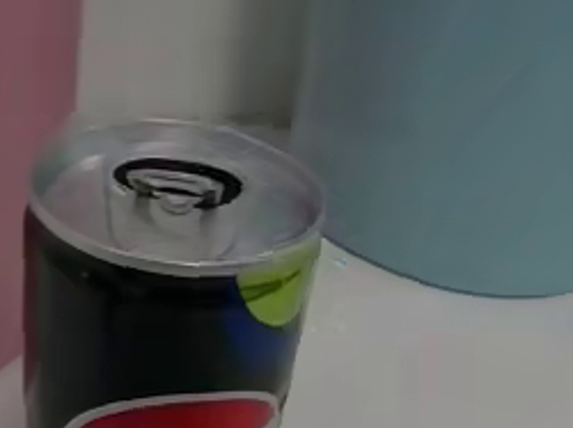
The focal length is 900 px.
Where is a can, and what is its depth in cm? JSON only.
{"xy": [166, 390], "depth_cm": 15.1}
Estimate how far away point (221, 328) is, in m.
0.145
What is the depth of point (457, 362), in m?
0.305
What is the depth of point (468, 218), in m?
0.321
